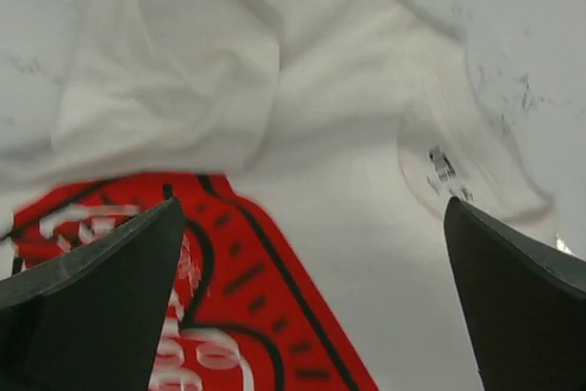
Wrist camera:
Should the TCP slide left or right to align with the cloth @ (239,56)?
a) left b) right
a)
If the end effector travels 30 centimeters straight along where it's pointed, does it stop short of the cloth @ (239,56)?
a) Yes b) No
b)
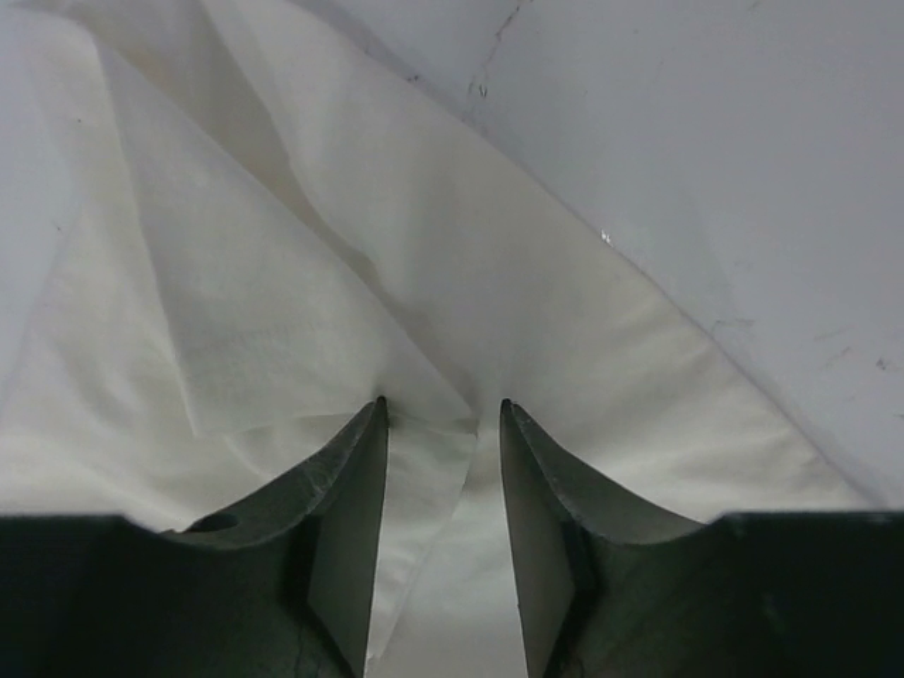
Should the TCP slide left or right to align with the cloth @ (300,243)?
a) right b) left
b)
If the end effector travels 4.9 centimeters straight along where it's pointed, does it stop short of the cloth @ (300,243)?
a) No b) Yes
a)
